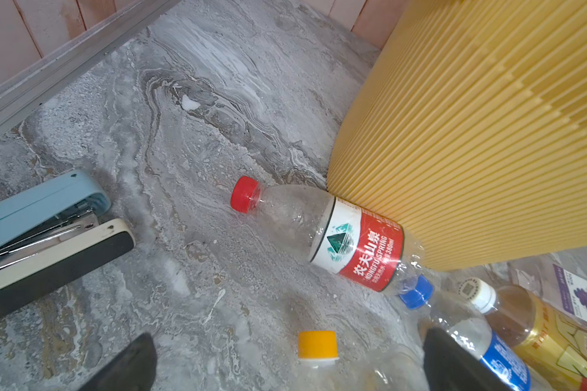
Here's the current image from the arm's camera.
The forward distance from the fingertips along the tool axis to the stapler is 90 millimeters.
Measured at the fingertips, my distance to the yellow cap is 123 millimeters.
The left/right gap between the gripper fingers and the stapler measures 182 millimeters to the left.
